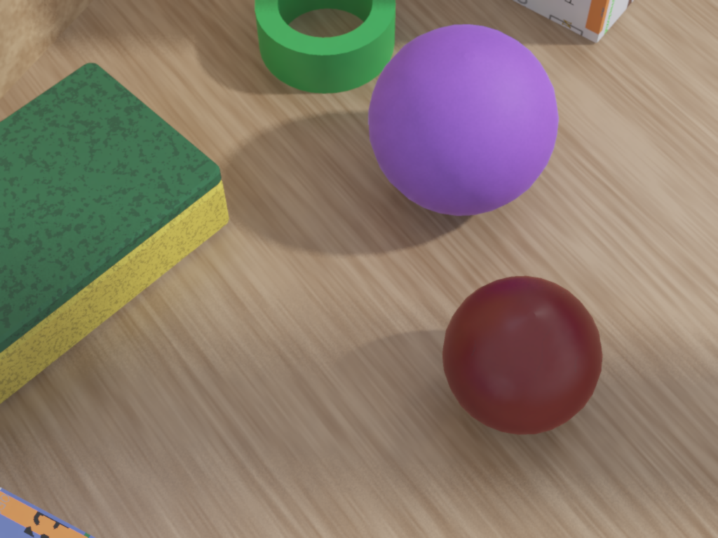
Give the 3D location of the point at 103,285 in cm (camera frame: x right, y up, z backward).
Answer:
(-7.3, -0.5, -32.3)

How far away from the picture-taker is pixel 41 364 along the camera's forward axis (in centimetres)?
32.5

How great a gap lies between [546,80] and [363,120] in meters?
0.073

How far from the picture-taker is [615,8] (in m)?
0.391

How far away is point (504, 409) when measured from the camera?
0.291m

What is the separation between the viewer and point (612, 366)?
32.9 centimetres

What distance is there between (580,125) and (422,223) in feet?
0.219

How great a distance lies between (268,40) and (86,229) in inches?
3.79

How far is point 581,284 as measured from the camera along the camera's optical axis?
344mm

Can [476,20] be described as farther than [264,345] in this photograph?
Yes

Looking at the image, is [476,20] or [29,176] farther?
[476,20]

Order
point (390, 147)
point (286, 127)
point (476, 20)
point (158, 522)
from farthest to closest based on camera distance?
point (476, 20) → point (286, 127) → point (390, 147) → point (158, 522)

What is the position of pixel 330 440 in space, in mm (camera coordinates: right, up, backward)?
(-8, -48, -317)

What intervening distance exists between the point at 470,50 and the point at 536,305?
77 mm

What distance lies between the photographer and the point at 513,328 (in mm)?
288

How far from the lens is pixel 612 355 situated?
33.1cm

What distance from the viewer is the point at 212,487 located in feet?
1.018
